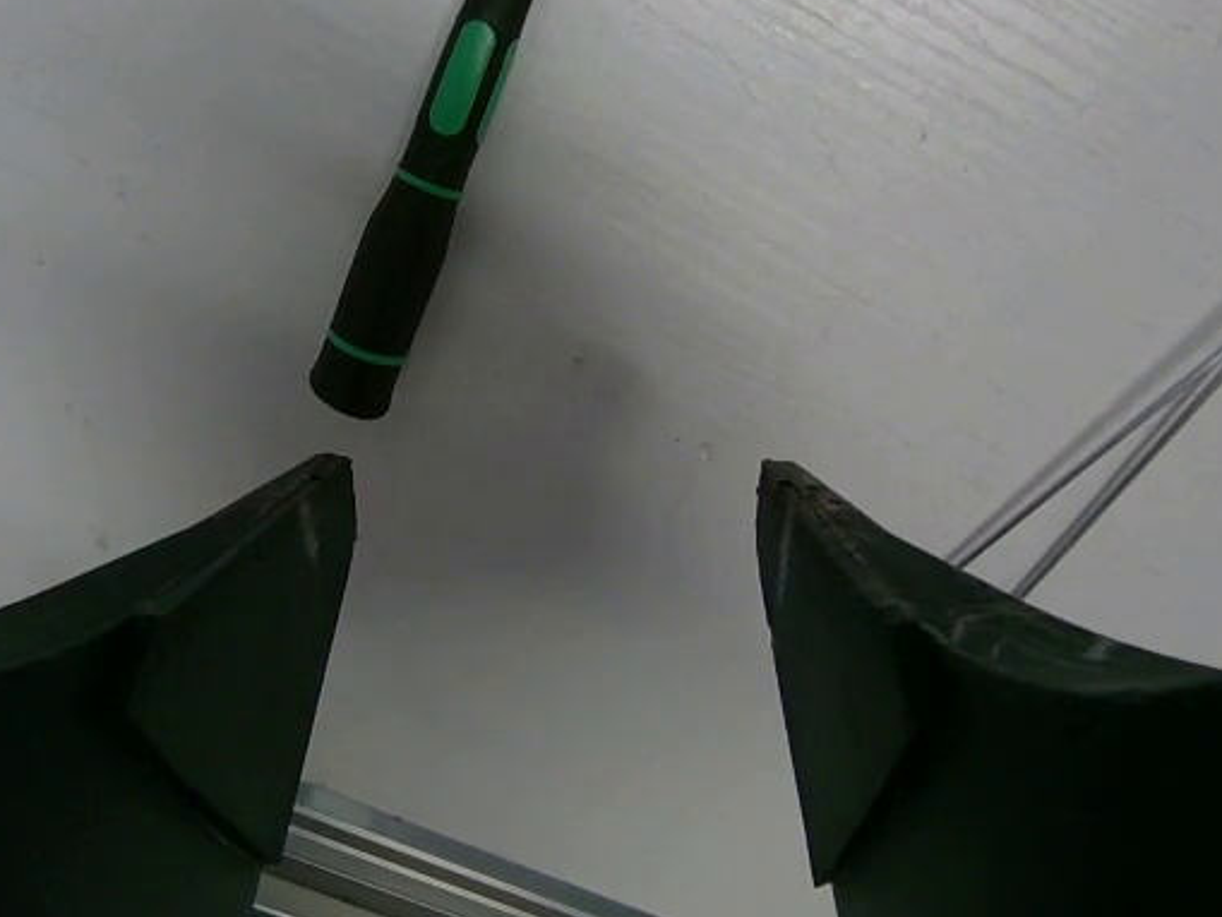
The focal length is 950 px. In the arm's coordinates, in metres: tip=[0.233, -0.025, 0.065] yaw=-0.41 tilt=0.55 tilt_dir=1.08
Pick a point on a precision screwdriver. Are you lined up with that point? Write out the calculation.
Precision screwdriver: at (402, 246)
Spot straight below the gripper: (549, 368)
Offset right in the picture: about -0.027 m
Offset up in the picture: about 0.030 m
Picture right, in the arm's axes = (cos(yaw), sin(yaw)) = (cos(-0.41), sin(-0.41)) = (0.917, -0.399)
Picture up, in the arm's axes = (-sin(yaw), cos(yaw)) = (0.399, 0.917)
Move = offset right * picture right + offset up * picture up = -0.027 * (0.917, -0.399) + 0.030 * (0.399, 0.917) = (-0.013, 0.038) m
Goal = tip + move = (0.233, -0.025) + (-0.013, 0.038) = (0.220, 0.013) m
Distance to move = sqrt((-0.013)^2 + 0.038^2) = 0.040 m
Lined up (within 0.02 m)? 0.040 >= 0.02, so no
